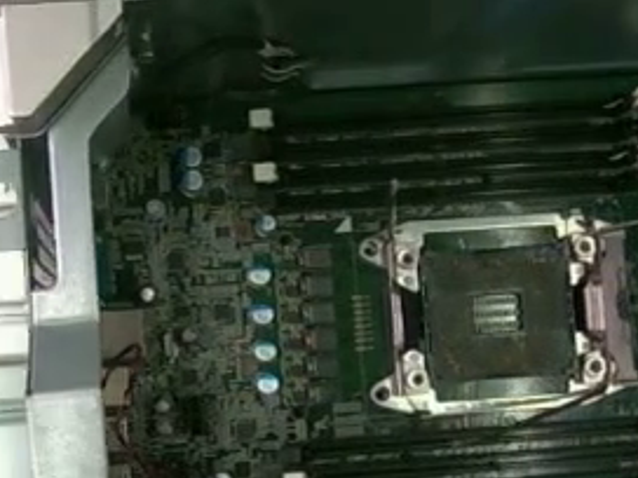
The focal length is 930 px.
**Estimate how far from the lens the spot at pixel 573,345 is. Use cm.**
37.8 cm

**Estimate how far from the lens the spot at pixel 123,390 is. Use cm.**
32.1 cm

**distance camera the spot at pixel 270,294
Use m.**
0.361 m

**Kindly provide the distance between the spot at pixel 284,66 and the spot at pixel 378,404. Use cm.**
13.2 cm

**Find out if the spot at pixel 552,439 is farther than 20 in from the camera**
no

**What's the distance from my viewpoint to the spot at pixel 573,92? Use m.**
0.395 m

